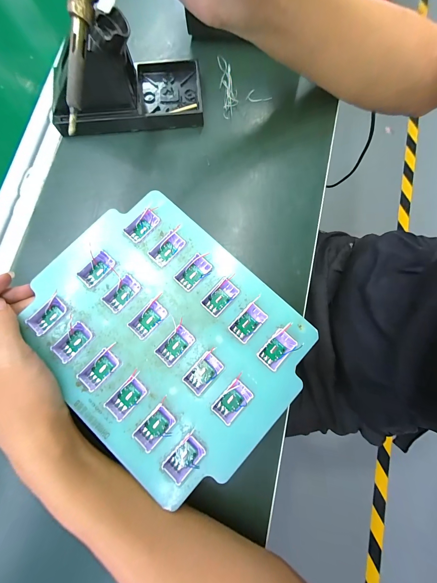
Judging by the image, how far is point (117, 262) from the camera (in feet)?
0.653

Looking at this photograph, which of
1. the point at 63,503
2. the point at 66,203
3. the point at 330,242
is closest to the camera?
the point at 63,503

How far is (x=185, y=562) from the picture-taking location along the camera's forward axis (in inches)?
8.88

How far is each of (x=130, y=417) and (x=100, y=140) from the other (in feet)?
0.943

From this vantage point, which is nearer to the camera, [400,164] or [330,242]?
[330,242]

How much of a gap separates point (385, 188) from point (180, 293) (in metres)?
0.739

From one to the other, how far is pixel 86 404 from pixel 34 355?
5.6 cm

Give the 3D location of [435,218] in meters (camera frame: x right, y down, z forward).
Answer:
(0.588, -0.199, 0.610)

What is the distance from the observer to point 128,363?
184 mm

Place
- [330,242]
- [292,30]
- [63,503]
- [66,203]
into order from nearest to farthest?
[63,503] → [292,30] → [66,203] → [330,242]

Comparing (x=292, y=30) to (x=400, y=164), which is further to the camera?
(x=400, y=164)

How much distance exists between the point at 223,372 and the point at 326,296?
274 millimetres

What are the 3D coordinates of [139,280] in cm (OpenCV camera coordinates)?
(-6.8, -0.9, 19.4)

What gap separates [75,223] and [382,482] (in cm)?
126.8

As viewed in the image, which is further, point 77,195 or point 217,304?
point 77,195

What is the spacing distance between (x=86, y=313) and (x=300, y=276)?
20.0 centimetres

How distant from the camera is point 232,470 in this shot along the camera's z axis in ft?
0.561

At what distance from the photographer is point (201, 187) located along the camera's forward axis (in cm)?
24.7

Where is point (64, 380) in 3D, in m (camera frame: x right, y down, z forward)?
(-0.125, 0.072, 0.182)

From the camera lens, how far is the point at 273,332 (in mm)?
189

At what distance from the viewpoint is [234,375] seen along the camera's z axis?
0.182 meters

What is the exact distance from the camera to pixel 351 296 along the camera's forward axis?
14.82 inches

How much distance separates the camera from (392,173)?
2.045 ft
